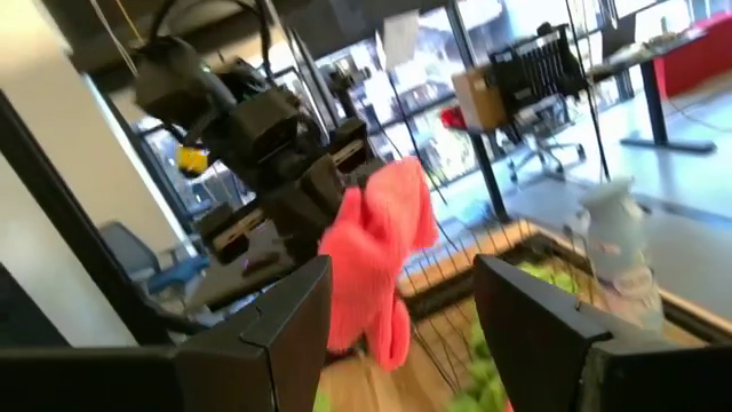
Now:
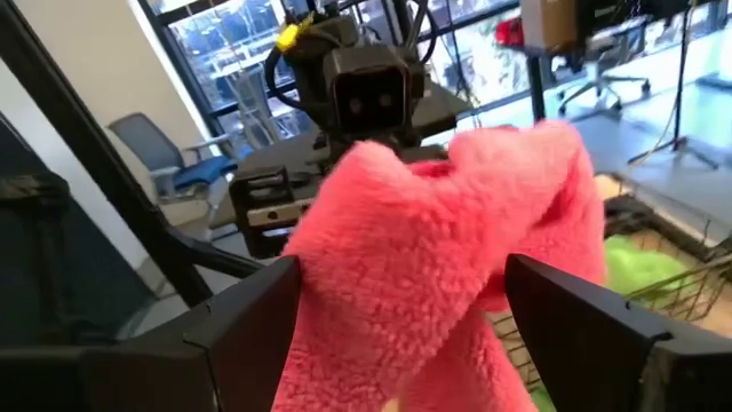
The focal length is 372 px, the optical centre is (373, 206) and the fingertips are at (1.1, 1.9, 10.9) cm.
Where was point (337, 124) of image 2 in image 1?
[257, 182]
